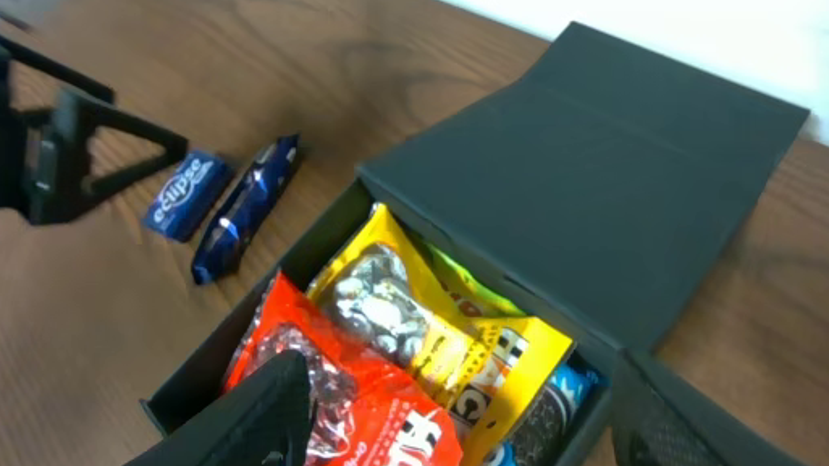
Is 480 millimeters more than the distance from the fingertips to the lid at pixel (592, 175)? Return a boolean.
True
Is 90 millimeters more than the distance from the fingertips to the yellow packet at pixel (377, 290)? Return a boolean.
False
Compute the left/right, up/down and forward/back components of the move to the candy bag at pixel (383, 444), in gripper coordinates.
Left 34 millimeters / down 143 millimeters / forward 109 millimeters
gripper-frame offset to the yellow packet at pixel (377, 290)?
Left 47 millimeters / down 111 millimeters / forward 192 millimeters
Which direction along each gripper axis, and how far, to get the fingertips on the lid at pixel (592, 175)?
Right 91 millimeters / down 61 millimeters / forward 251 millimeters
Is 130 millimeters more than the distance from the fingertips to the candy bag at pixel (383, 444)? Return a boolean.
False
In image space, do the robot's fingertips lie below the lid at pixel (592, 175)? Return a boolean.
True
